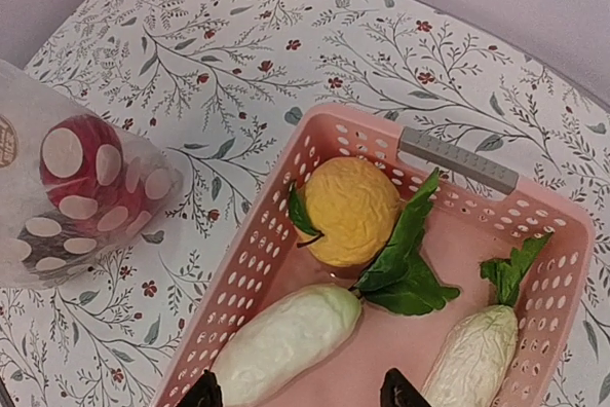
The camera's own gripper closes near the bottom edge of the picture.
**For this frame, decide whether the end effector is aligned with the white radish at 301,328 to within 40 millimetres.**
No.

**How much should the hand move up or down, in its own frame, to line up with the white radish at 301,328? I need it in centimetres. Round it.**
The gripper's vertical error to the white radish at 301,328, expressed in its own frame, is 7 centimetres down.

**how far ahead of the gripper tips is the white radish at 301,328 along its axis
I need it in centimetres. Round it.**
10 centimetres in the pointing direction.

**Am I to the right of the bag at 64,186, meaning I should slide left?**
Yes.

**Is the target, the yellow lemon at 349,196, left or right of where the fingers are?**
right

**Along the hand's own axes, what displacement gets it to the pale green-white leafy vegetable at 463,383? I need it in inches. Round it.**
It's 4 inches right, 4 inches down and 2 inches forward.

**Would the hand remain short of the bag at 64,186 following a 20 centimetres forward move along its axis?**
No.

